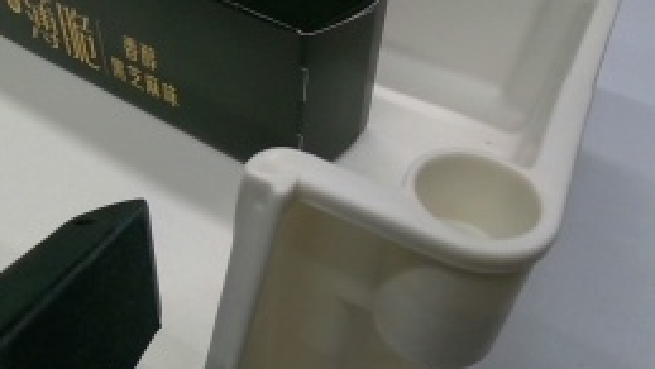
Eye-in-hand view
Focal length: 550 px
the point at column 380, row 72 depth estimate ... 24.7 cm
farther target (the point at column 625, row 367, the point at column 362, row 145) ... the point at column 362, row 145
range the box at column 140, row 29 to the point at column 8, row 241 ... 7.5 cm
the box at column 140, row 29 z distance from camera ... 17.9 cm
